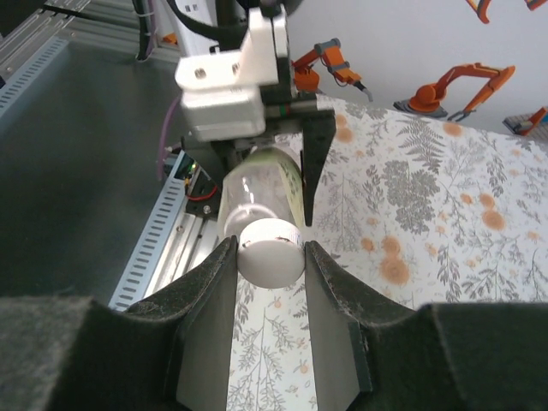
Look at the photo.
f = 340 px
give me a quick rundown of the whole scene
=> A dark two-fingered gripper is holding a bottle-like object by its white round end, and a second white and black robot gripper is at the other end of it. Behind them is a white surface with grey plant prints and orange spots, next to a dark panel with a perforated metal rail. A few orange robot arms are visible toward the top right.
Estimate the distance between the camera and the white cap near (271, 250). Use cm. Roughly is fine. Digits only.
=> 14
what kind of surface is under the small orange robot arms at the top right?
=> a white surface with a floral pattern
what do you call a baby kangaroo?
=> a joey
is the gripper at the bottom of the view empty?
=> No, it has a round white end of an object between its fingers.
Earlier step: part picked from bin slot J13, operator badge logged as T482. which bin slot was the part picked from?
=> It was picked from bin slot J13.
